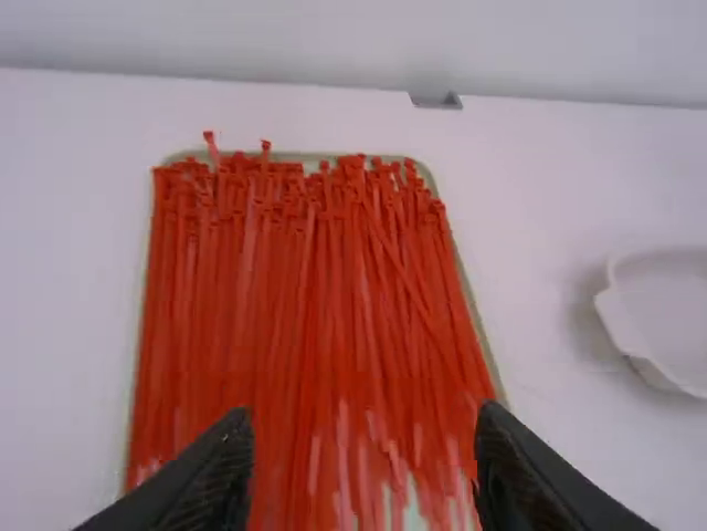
- estimated depth of the white dish located at (663, 326): 0.400 meters
- the surface at (400, 413) distance to camera: 0.305 meters
- farther target (the white bench located at (552, 188), the tray located at (478, 314)): The white bench
